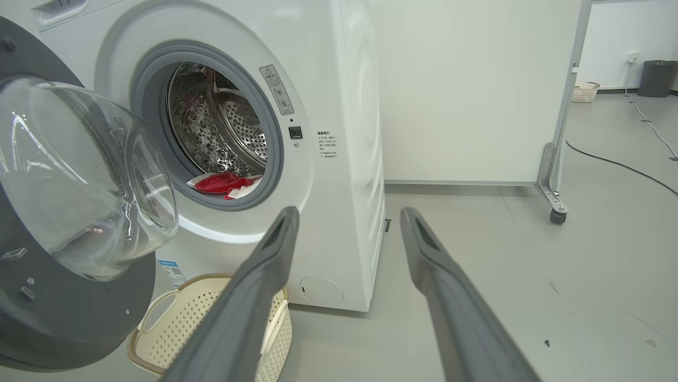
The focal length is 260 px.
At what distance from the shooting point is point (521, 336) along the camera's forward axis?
1.857 feet

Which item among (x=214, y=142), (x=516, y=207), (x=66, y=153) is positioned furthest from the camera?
(x=516, y=207)

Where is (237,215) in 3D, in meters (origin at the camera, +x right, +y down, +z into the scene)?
(-0.222, 0.011, 0.582)

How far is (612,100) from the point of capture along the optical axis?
6.813 feet

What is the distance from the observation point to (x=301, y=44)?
366 mm

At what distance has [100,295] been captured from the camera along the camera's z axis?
323 millimetres

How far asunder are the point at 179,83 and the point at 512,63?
933 millimetres

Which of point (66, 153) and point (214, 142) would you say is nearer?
point (66, 153)

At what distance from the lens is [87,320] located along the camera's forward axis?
0.937 ft

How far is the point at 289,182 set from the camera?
1.665 feet

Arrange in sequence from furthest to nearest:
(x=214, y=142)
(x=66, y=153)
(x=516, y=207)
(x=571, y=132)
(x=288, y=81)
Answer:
(x=571, y=132), (x=516, y=207), (x=214, y=142), (x=288, y=81), (x=66, y=153)

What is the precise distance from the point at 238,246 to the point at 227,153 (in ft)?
0.98

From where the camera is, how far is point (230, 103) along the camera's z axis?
0.79m

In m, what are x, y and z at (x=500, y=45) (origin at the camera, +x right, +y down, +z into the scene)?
(0.490, -0.494, 0.775)

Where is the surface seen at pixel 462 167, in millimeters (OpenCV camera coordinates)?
(477, -160, 1004)

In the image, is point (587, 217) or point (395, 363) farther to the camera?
point (587, 217)

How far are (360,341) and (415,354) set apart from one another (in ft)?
0.40

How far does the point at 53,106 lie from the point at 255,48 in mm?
263

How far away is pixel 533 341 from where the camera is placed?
1.812 ft

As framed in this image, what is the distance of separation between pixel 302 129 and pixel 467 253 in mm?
645

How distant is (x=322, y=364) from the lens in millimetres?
567

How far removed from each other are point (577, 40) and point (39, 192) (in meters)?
1.20
